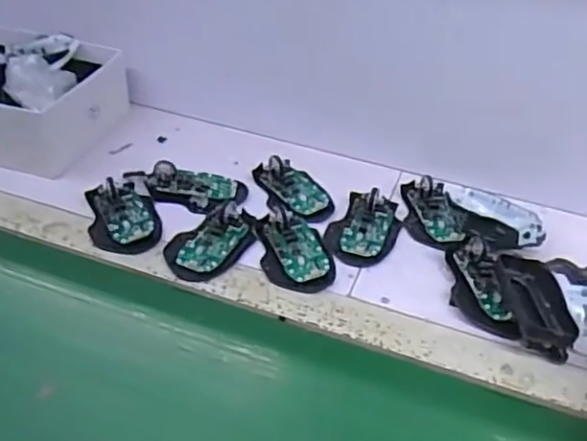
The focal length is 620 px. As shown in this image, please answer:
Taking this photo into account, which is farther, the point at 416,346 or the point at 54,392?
the point at 416,346

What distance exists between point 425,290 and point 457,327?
5.3 centimetres

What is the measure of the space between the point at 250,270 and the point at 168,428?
0.617 feet

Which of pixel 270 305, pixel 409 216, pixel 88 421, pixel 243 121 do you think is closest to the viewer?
pixel 88 421

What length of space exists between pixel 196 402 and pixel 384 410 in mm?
161

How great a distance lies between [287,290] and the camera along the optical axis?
612mm

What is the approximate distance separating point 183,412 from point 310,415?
0.103 meters

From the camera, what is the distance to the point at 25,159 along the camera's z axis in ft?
2.463

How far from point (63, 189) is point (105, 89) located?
0.537 feet

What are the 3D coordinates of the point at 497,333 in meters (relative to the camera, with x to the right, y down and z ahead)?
(0.192, 0.106, 0.581)

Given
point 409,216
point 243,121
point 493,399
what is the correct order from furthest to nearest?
point 243,121 > point 409,216 > point 493,399

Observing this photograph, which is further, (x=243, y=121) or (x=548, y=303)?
(x=243, y=121)

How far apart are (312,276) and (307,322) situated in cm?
5.5

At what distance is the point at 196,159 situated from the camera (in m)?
0.783

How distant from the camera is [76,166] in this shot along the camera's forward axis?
29.34 inches

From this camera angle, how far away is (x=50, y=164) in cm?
73.8

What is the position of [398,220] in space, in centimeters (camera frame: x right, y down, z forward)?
(12.1, 0.1, 71.1)

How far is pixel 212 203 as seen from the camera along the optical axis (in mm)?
701

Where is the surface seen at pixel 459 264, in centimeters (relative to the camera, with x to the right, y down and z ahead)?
(16.9, 4.4, 62.7)

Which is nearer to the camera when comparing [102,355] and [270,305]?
[102,355]

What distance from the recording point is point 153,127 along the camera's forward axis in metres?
0.828

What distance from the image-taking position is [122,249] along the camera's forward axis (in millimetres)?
633

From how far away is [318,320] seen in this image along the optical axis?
58.1 cm
